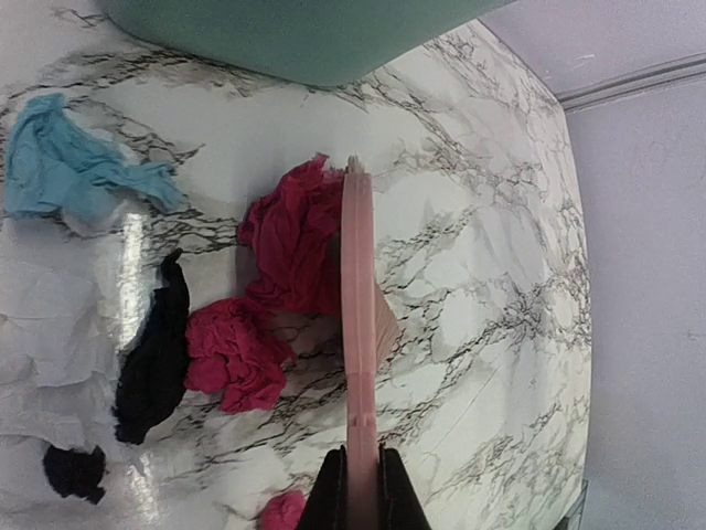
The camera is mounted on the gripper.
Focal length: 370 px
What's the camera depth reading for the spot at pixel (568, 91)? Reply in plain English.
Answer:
56.7 centimetres from the camera.
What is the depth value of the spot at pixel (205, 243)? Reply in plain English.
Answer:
About 16.1 centimetres.
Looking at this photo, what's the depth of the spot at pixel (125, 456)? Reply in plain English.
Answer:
12.4 centimetres or so.
